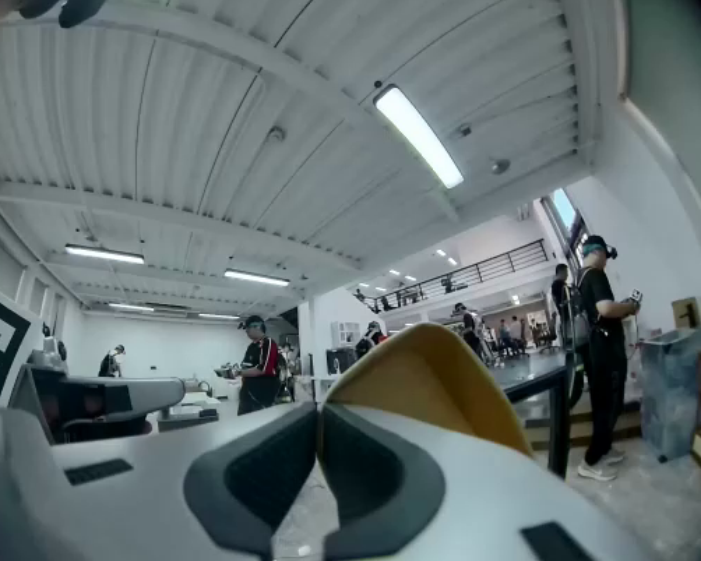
Estimate how far from the lens the surface at 338,282 is. In m, please. -> 4.24 m
Estimate how far from the lens the surface at 314,242 is. In m, please. -> 3.10 m
Estimate how far from the lens the surface at 355,162 is. In m, please. -> 1.90 m
Estimate how far from the lens the surface at 205,274 is. In m, please. -> 3.38 m
Estimate how far from the lens the surface at 148,267 is. In m, please. -> 2.70 m
Estimate how far from the lens the surface at 349,221 is. In m, please. -> 2.78 m
The surface at 164,268 is less than 2 m from camera, true? Write 1 for yes and 0 for no. -> 0
